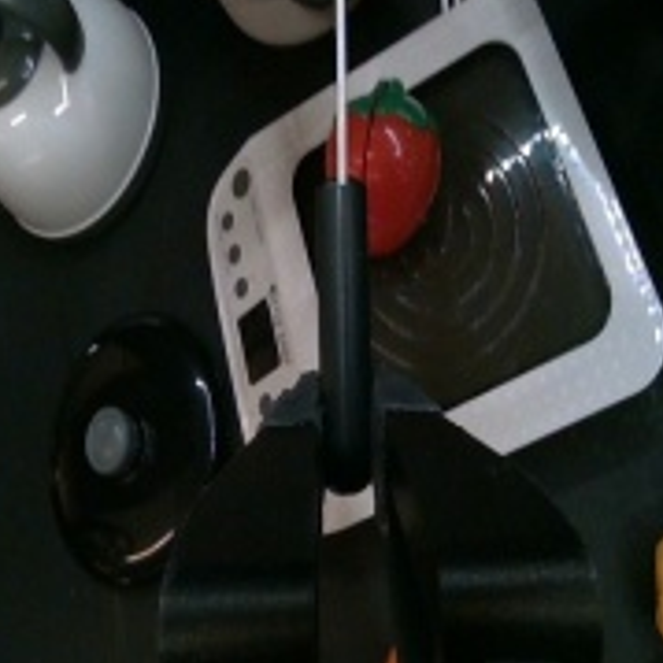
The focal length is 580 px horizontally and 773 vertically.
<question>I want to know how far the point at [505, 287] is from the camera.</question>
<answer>approx. 26.2 cm</answer>
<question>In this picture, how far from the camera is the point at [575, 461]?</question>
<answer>approx. 25.7 cm</answer>
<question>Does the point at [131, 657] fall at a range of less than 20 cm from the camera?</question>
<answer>nope</answer>
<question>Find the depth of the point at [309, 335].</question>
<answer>approx. 27.7 cm</answer>
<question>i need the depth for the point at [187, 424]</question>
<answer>approx. 29.4 cm</answer>
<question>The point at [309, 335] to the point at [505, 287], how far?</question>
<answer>approx. 9.1 cm</answer>
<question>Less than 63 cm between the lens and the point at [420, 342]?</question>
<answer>yep</answer>
